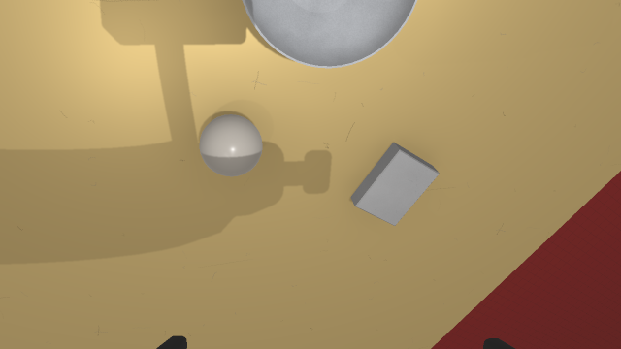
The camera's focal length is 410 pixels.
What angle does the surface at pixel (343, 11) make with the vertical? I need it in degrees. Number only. 60
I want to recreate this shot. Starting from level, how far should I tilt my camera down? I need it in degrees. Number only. 59
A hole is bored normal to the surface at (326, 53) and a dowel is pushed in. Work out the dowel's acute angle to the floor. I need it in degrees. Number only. 29
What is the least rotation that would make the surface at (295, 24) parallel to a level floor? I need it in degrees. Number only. 38
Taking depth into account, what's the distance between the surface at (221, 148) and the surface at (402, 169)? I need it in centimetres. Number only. 13.4
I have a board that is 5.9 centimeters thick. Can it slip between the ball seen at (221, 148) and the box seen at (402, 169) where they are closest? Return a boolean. true
